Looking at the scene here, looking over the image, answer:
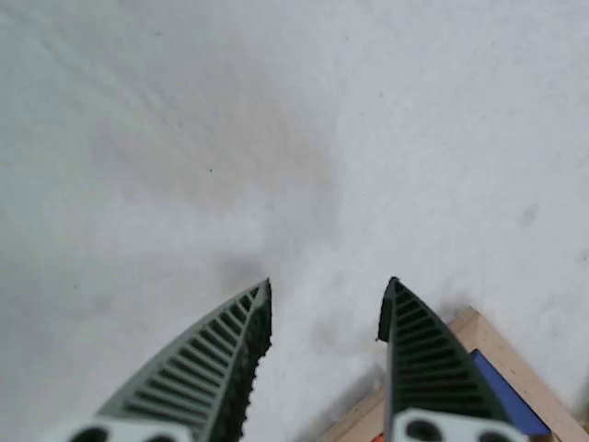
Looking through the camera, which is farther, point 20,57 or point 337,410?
point 337,410

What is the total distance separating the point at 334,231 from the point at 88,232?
8.5 centimetres

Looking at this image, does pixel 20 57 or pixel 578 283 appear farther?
pixel 578 283

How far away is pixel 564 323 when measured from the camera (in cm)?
16.1

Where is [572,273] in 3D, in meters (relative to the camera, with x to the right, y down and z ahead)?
(0.108, 0.022, 0.157)

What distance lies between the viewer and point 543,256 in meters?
0.155

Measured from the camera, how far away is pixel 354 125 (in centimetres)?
14.4

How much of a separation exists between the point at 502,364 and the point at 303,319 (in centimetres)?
7.8

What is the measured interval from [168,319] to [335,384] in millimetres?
67

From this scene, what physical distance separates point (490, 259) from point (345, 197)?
0.193 feet

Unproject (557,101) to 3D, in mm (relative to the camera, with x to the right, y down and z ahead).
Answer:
(96, -40, 148)

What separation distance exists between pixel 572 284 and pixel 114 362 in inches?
6.79

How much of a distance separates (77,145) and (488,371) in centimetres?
16.6

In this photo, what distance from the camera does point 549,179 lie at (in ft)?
0.497

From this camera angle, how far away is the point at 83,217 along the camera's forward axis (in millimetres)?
143

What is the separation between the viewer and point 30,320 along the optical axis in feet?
0.485

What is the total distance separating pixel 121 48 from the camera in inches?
5.32

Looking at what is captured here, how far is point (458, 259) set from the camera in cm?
15.3

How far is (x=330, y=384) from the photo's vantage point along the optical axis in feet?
0.521

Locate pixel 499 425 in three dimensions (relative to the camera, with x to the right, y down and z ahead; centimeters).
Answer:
(3.8, 3.8, 7.5)
